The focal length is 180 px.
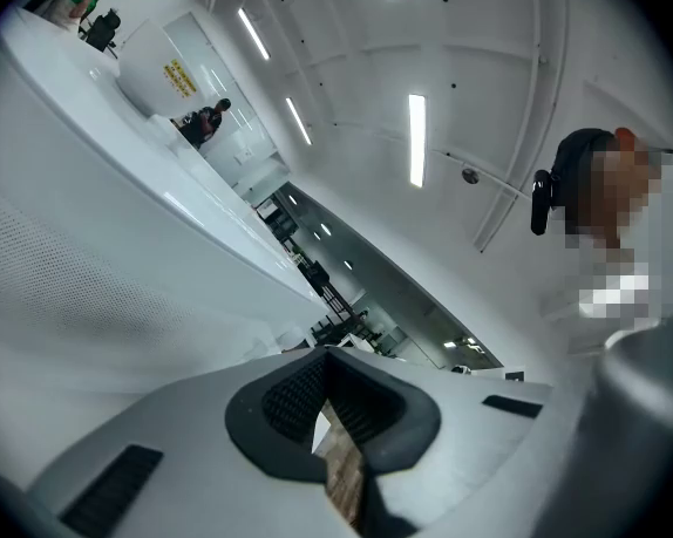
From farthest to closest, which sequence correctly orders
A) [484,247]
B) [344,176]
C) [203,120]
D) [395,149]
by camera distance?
1. [344,176]
2. [395,149]
3. [484,247]
4. [203,120]

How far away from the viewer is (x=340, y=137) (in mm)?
3931

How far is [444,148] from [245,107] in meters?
4.541

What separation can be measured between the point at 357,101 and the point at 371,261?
3.931 metres

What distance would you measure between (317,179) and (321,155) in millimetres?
1126

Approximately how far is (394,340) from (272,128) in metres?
7.014

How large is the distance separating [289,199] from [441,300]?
202.91 inches

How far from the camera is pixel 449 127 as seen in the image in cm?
185.6

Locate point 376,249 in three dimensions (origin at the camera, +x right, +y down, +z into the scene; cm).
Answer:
(80.8, -39.5, 348.0)

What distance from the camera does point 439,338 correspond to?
4.671m

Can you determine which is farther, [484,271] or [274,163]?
[274,163]

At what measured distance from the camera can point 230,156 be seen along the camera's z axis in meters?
3.708

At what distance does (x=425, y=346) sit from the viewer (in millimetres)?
4794

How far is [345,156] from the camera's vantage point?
4334 mm

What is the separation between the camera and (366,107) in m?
2.690

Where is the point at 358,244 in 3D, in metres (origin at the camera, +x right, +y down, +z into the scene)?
(0.635, -0.718, 5.110)

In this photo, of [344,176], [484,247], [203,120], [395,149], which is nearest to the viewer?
[203,120]

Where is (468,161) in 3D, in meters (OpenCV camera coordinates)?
(1.944, -1.540, 2.004)

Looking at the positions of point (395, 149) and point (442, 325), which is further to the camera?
point (442, 325)

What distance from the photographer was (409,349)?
198.34 inches

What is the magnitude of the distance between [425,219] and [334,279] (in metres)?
2.880

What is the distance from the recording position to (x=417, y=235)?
3270 millimetres

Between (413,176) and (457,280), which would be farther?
(457,280)
